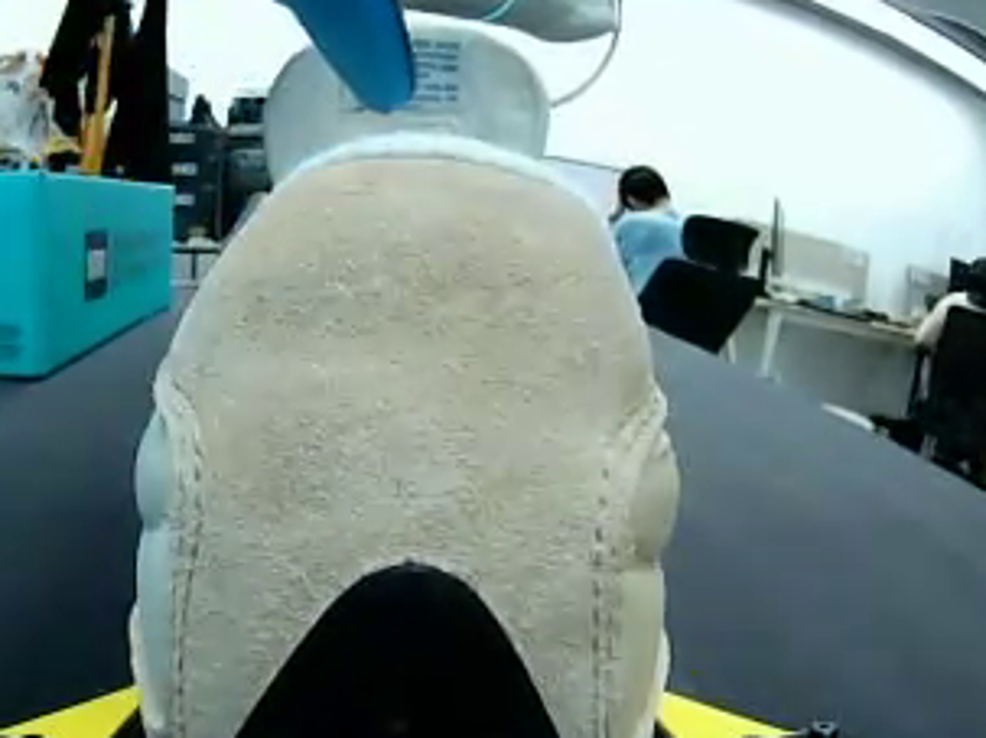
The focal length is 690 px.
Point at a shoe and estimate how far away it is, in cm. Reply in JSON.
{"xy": [408, 450], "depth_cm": 8.8}
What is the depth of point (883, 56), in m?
2.943
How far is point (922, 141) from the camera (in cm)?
309.8
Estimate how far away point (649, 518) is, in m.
0.091
